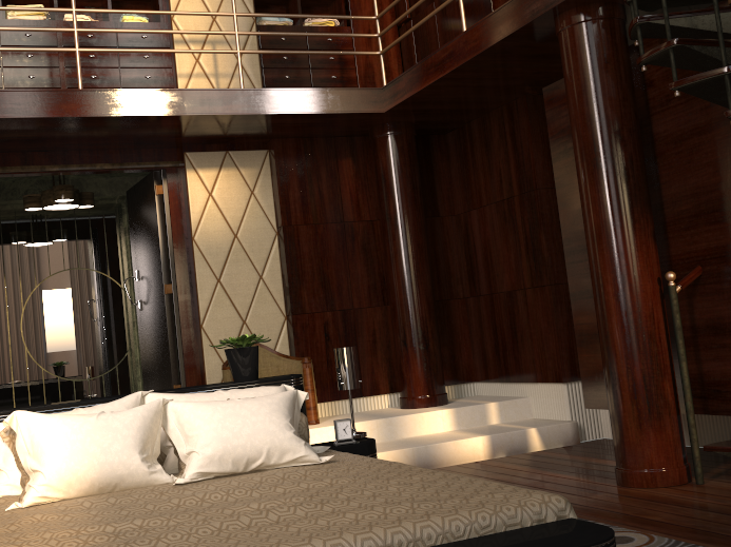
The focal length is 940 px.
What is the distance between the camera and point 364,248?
259 inches

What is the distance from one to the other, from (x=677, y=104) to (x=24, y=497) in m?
3.25

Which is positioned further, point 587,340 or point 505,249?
point 505,249

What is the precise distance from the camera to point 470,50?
16.4 ft

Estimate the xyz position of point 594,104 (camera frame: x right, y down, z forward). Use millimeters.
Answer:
(1047, -775, 4340)

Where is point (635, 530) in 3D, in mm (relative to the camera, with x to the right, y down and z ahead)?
(973, 930, 3467)

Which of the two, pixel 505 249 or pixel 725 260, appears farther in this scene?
pixel 505 249

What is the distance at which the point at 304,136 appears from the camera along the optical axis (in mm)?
6440

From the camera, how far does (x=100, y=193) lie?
7.53 m

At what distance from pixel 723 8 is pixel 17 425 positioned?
10.6 ft

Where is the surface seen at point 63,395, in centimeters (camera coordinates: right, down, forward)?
(-247, 100, 757)

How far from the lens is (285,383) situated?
13.1 feet

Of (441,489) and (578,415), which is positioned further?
(578,415)

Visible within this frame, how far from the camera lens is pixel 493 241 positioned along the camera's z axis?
21.2ft

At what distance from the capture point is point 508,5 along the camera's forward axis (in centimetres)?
466

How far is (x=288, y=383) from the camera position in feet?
13.2

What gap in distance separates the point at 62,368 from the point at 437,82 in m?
4.08

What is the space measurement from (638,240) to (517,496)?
2.27m

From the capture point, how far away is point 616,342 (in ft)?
14.1

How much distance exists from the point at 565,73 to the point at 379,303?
2.56 metres

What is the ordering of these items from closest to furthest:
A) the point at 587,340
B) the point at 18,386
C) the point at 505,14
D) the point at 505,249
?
1. the point at 505,14
2. the point at 587,340
3. the point at 505,249
4. the point at 18,386

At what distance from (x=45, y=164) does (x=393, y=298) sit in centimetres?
246

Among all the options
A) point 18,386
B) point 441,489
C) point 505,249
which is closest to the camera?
point 441,489
